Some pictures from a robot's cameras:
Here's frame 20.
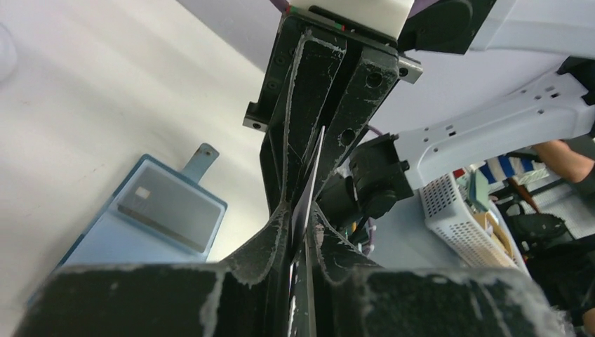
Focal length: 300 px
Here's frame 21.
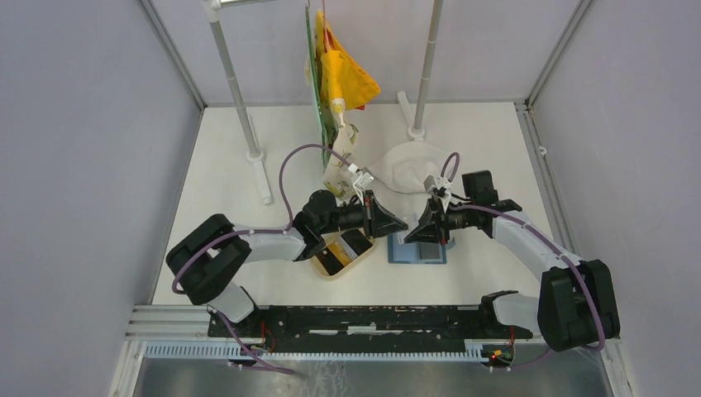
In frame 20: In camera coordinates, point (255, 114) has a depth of 0.21m.
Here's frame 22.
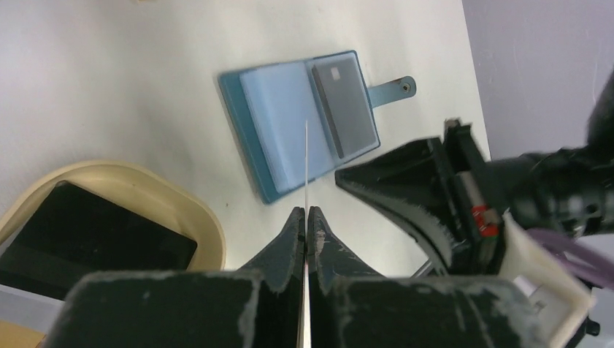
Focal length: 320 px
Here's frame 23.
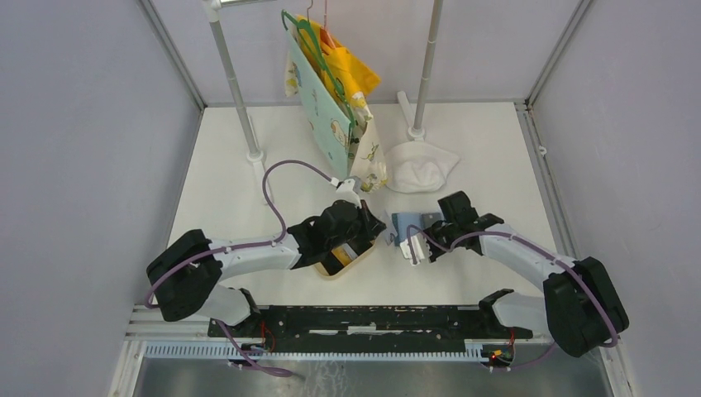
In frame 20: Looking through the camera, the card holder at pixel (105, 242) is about 0.24m away.
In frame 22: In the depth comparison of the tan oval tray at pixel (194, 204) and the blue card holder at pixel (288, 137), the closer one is the tan oval tray.
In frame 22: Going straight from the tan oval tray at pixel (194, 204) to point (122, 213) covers 0.04m.
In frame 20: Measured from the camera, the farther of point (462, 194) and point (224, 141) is point (462, 194).
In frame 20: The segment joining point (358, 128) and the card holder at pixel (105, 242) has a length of 0.22m.
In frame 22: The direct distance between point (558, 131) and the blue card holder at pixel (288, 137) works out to 0.51m.
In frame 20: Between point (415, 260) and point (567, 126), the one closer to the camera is point (567, 126).
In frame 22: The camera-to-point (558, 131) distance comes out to 0.52m.
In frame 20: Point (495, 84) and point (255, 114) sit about 0.60m from each other.
